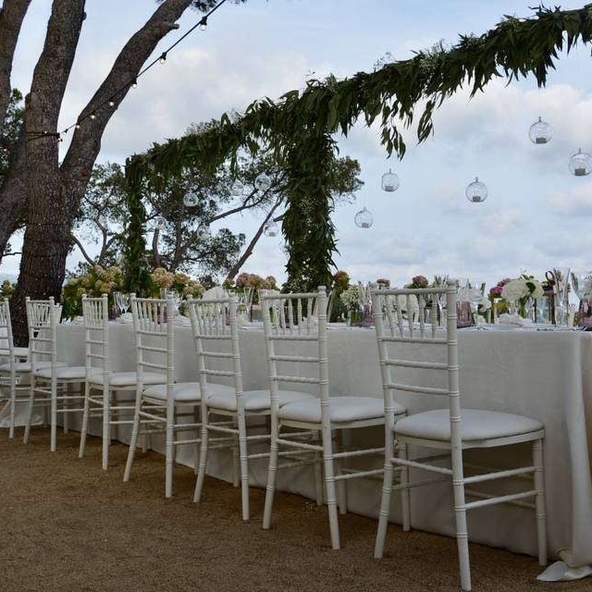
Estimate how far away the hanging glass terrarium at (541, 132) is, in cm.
554.3
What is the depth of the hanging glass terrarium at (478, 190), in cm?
679.7
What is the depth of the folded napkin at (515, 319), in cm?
294.1
